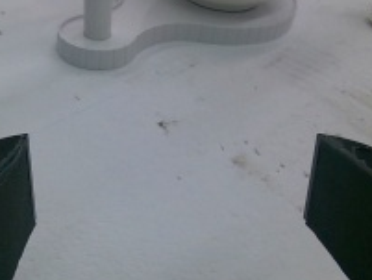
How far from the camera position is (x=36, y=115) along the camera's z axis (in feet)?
0.776

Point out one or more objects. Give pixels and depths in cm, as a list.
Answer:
- white stand [188,30]: 33.1 cm

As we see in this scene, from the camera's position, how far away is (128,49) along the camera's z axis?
293mm

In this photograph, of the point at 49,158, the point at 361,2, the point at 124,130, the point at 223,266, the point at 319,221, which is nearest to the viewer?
the point at 319,221

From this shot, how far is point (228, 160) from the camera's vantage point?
237mm

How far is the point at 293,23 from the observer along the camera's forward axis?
0.394m

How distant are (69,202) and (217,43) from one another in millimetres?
200

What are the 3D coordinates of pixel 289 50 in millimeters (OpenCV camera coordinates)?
(85, -74, 351)

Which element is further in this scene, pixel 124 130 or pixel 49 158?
pixel 124 130

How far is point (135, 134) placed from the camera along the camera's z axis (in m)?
0.240

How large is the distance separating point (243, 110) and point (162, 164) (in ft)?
0.262

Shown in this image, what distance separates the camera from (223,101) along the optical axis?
0.920ft

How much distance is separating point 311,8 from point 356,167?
375 mm

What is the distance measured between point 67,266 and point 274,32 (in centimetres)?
27.0

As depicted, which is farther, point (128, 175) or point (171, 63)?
point (171, 63)

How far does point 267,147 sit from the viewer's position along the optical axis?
0.253 meters

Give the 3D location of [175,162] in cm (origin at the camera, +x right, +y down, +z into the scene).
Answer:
(-0.7, 1.3, 22.8)

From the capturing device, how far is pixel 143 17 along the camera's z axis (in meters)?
0.326
